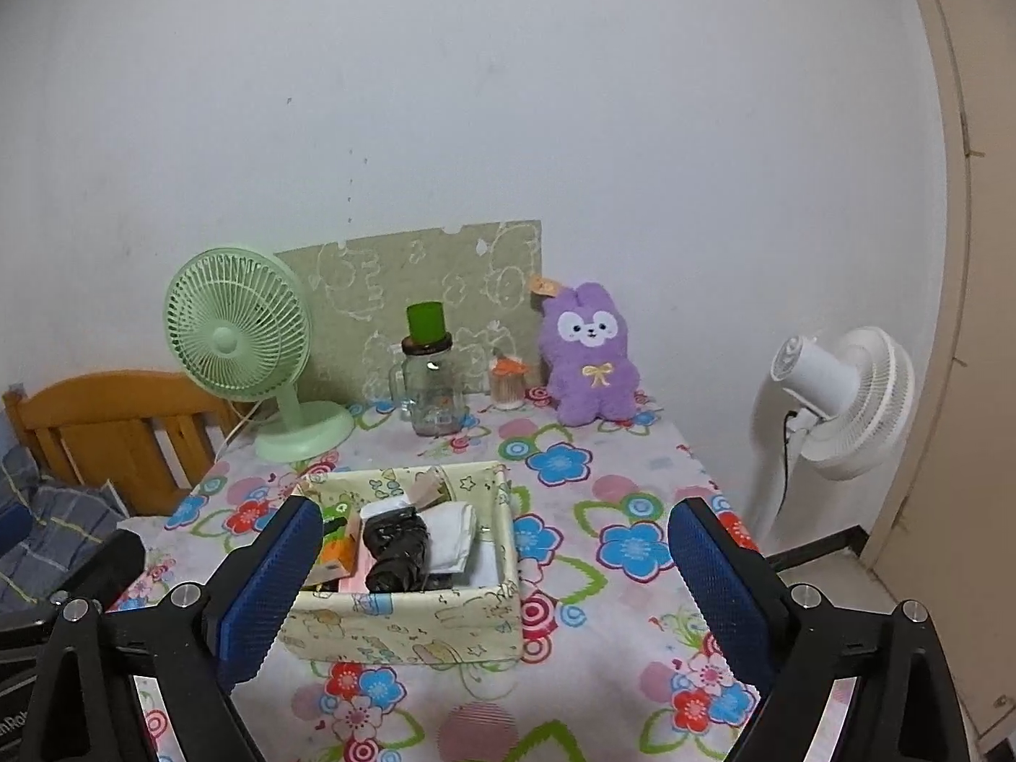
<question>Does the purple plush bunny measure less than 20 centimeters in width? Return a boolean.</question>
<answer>True</answer>
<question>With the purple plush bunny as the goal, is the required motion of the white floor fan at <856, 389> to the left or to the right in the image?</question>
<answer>left</answer>
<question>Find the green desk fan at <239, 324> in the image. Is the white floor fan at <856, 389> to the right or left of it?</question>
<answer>right</answer>
